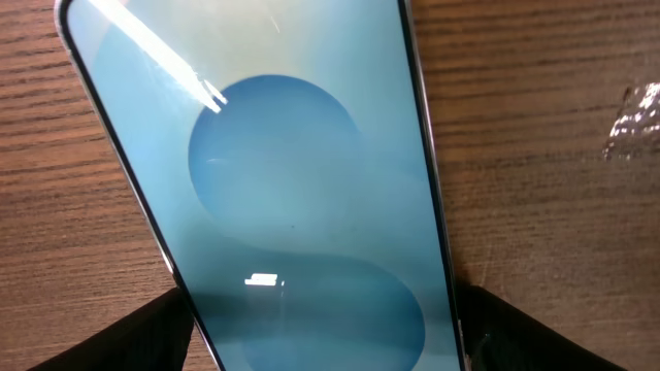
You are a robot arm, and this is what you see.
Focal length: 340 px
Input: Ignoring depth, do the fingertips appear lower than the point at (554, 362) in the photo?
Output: No.
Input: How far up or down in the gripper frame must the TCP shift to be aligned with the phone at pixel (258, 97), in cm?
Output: That's 5.8 centimeters up, gripper frame.
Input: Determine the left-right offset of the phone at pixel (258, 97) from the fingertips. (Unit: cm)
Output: 1.5 centimeters to the left or so.
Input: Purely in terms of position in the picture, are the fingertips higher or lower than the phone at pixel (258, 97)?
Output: In the picture, the fingertips appear lower than the phone at pixel (258, 97).
